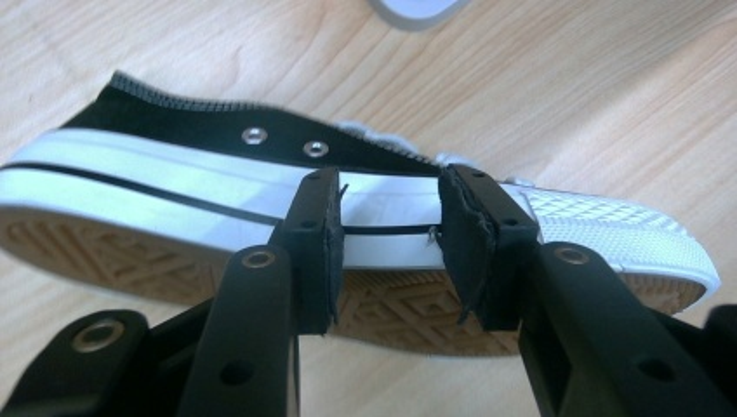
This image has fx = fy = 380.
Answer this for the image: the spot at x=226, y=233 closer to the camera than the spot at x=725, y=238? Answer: Yes.
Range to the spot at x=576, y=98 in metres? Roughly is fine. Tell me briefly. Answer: The range from the camera to the spot at x=576, y=98 is 0.20 m.
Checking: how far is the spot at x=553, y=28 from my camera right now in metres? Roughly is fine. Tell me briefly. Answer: The depth of the spot at x=553, y=28 is 0.20 m.
